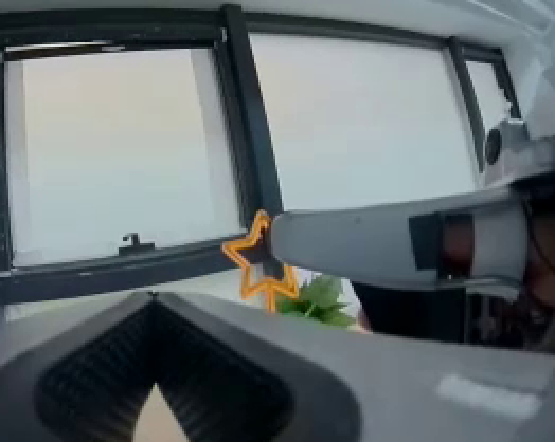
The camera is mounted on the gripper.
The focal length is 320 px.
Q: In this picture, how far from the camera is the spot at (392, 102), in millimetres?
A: 1546 mm
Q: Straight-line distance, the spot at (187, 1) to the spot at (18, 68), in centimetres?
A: 62.4 cm
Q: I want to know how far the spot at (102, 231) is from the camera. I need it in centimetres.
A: 87.3 cm
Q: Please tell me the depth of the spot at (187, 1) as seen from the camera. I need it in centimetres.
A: 87.7 cm
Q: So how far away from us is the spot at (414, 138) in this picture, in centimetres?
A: 163.1 cm
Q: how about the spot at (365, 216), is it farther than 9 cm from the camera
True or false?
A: true
